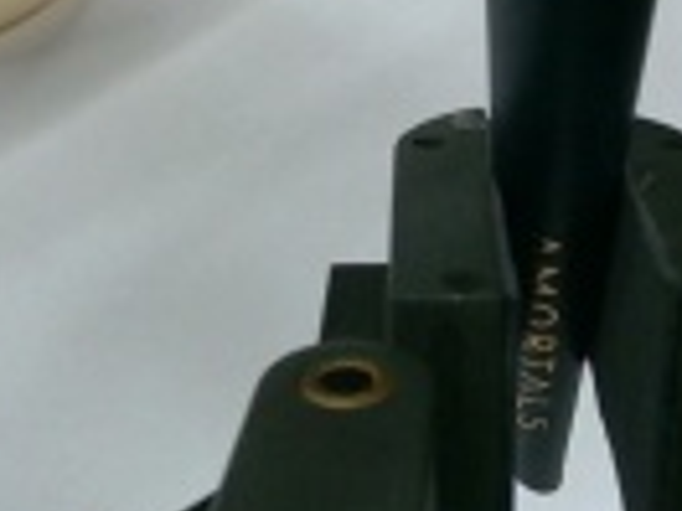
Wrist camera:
Q: camera to the upright brush at <565, 28> distance pls
(in cm) Return JSON.
A: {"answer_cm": 6.3}
Q: Check which of point <446, 214> and point <18, 234> is farther from the camera. Return JSON.
A: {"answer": "point <18, 234>"}
Q: point <421, 198> vs point <364, 80>, which is further away
Return JSON.
A: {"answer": "point <364, 80>"}
